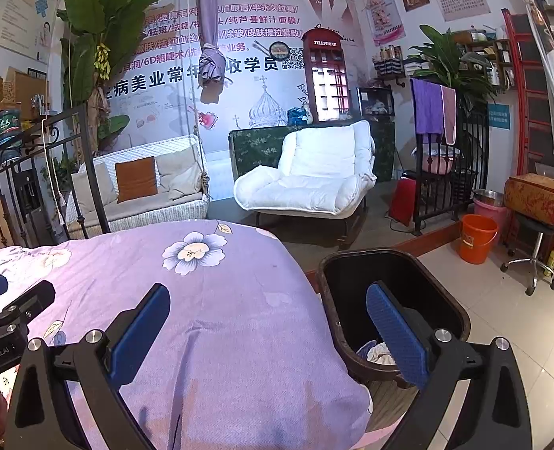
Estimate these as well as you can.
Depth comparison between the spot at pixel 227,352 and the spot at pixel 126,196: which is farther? the spot at pixel 126,196
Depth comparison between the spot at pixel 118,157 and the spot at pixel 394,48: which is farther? the spot at pixel 394,48
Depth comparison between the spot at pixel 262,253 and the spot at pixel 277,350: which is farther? the spot at pixel 262,253
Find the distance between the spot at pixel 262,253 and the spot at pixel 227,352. 0.23 m
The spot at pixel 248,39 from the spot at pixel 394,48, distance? 1.72 m
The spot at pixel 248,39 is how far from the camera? 2.22 m
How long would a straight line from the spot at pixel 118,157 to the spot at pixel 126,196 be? 0.36 m
